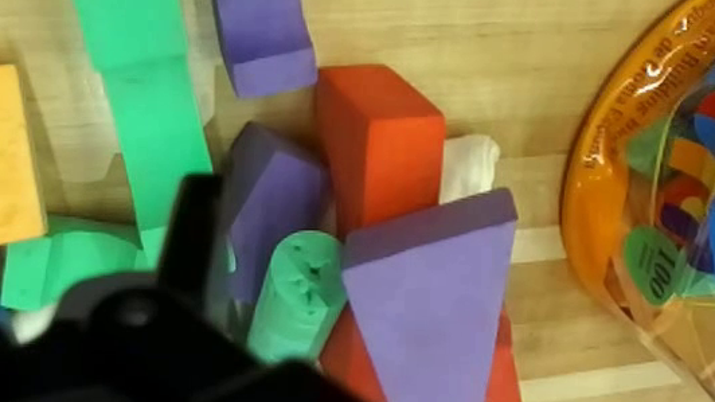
In this image, the depth of pixel x=532, y=299 is roughly 632 millimeters.
The scene depth at pixel x=297, y=313 is 428 millimeters.
Between pixel x=278, y=35 and pixel x=574, y=45, the more distant from the lens is pixel x=574, y=45.
Pixel x=616, y=201 has a depth from the camera of 561 millimeters.
